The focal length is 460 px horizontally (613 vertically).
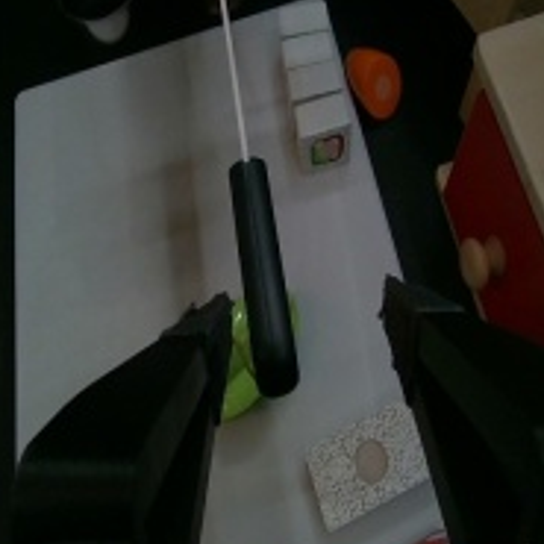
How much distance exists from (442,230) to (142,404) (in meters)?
0.279

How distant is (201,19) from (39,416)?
0.272 m

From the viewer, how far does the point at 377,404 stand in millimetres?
295

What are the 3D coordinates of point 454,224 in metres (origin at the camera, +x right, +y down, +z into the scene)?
(0.126, -0.024, 0.314)

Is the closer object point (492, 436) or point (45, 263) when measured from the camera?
point (492, 436)

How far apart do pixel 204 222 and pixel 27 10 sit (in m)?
0.257

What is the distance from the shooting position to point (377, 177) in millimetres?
338

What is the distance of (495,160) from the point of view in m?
0.243

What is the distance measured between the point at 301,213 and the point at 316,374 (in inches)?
3.61

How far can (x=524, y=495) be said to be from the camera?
74 millimetres

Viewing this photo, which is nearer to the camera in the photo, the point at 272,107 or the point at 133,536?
the point at 133,536

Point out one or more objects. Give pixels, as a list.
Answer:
- starfruit (242, 395)

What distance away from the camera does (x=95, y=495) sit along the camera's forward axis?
72 mm

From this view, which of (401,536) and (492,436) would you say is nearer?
(492,436)

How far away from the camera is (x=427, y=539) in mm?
265

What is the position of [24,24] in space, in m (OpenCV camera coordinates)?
(-0.233, -0.174, 0.432)

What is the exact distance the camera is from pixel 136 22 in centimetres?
41.0

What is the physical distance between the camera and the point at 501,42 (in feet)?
0.750
